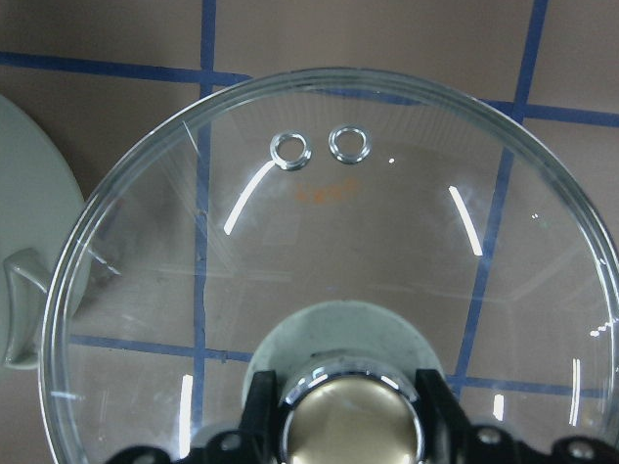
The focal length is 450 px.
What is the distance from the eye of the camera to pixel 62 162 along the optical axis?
1.100ft

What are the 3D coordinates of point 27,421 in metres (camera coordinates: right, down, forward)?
(-0.274, 0.184, 0.442)

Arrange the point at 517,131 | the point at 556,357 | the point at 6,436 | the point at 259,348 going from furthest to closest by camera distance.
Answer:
the point at 6,436 → the point at 556,357 → the point at 517,131 → the point at 259,348

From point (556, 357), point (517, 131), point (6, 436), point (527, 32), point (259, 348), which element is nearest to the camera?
point (259, 348)

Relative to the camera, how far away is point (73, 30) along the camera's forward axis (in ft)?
1.087

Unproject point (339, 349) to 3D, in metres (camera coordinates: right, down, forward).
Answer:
(0.010, 0.038, 0.148)

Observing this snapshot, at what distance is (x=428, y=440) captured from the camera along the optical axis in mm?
137

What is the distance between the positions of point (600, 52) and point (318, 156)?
0.231 metres

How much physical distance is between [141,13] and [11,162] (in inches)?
5.40

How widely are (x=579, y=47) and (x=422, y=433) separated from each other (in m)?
0.312

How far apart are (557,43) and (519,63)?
0.029m

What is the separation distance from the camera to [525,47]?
12.59 inches

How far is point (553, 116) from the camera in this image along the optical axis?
333 mm

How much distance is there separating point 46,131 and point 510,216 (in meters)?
0.359

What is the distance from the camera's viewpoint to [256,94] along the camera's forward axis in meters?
0.187

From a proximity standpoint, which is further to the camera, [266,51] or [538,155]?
[266,51]

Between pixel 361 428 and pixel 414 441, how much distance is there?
1.5cm

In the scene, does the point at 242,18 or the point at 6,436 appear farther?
the point at 6,436

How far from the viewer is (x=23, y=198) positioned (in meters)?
0.293

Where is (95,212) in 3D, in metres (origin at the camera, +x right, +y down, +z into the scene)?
(-0.089, -0.008, 0.188)

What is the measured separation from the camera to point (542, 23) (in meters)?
0.315

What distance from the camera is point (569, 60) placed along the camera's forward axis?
0.321 metres

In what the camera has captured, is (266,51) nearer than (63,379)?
No
